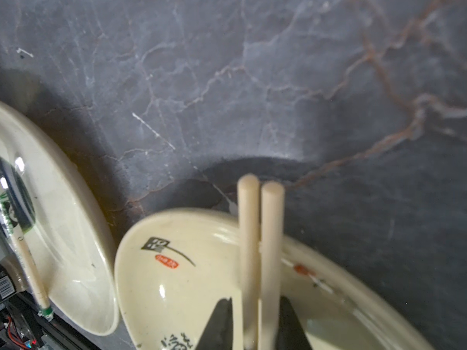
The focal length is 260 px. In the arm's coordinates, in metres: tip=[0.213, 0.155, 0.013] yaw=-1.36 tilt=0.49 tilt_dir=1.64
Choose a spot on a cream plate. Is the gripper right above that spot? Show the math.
Cream plate: at (70, 241)
Spot straight below the gripper: (254, 310)
Error right in the image ~ -0.146 m
Error up in the image ~ -0.032 m, after correcting for the viewing angle (in raw pixels, the point is above the landing spot)
Image right, in the arm's axes = (cos(yaw), sin(yaw)) = (cos(-1.36), sin(-1.36)) = (0.209, -0.978)
Image up, in the arm's axes = (-sin(yaw), cos(yaw)) = (0.978, 0.209)
Move = error right * image right + error up * image up = -0.146 * (0.209, -0.978) + (-0.032) * (0.978, 0.209) = (-0.062, 0.136) m
Goal = tip + move = (0.213, 0.155) + (-0.062, 0.136) = (0.151, 0.291) m
Distance to move = sqrt((-0.062)**2 + 0.136**2) = 0.149 m
Lined up (within 0.02 m)? 0.149 >= 0.02, so no
